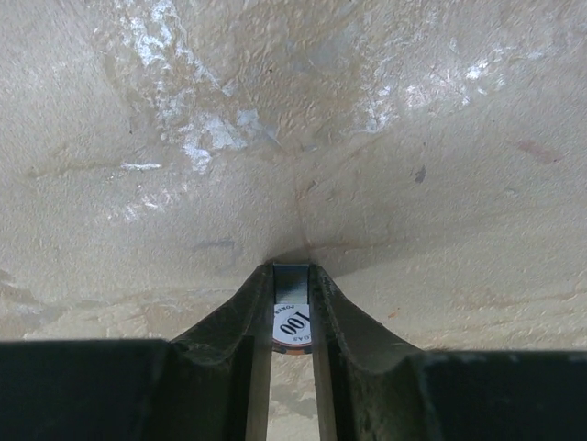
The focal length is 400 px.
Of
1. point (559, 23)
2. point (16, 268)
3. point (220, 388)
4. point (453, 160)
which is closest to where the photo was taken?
point (220, 388)

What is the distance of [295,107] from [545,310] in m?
0.130

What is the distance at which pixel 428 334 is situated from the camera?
0.552 feet

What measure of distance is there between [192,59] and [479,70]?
7.9 cm

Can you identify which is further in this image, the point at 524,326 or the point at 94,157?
the point at 524,326

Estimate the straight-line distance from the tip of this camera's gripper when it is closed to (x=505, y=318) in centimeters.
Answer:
9.0

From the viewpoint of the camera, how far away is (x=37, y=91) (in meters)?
0.115

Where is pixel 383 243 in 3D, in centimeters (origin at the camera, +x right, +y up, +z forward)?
(3.2, -0.8, 14.2)

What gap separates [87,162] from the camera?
0.415 ft

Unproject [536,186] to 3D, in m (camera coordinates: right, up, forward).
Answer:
(0.079, 0.011, 0.128)

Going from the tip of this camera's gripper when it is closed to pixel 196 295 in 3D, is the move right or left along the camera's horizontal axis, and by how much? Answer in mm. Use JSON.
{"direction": "left", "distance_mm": 37}

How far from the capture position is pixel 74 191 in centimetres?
13.2

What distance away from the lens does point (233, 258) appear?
0.482 ft

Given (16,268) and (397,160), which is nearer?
(397,160)

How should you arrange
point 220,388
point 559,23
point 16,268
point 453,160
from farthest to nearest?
1. point 16,268
2. point 453,160
3. point 559,23
4. point 220,388

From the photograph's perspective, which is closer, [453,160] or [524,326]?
[453,160]

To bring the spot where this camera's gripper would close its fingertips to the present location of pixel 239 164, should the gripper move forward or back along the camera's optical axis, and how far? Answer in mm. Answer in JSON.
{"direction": "back", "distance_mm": 22}

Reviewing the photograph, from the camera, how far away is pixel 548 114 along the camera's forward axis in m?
0.115

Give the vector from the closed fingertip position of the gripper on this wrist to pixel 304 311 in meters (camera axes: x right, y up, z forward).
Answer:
(0.006, -0.008, 0.010)

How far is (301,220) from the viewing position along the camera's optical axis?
5.41 inches

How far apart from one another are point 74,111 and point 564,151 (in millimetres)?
149

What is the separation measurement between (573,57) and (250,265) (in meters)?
0.118

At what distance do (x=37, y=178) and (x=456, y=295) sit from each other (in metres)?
0.156

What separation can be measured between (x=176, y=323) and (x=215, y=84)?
10.2cm

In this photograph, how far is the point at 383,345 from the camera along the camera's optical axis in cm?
7.7

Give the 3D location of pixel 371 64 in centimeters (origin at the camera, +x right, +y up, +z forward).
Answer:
(2.1, 4.2, 10.9)

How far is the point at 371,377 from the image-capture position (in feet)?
0.134
